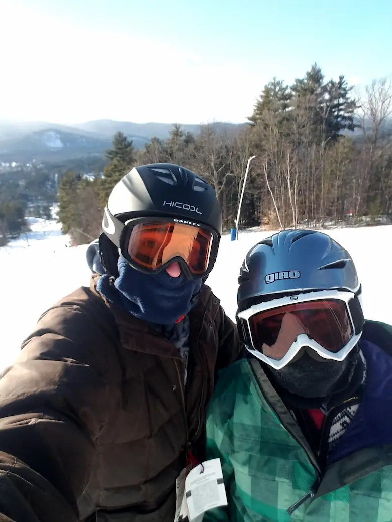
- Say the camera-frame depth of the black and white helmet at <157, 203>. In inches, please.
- 30.8 inches.
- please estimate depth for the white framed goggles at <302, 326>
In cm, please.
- 78.4 centimeters.
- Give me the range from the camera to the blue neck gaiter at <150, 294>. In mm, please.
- 739 millimeters.
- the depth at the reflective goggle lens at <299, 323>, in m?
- 0.786 meters.
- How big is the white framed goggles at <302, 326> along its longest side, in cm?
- 21.0 centimeters.
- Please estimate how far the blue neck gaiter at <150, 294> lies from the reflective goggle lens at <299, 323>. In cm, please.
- 26.2 centimeters.
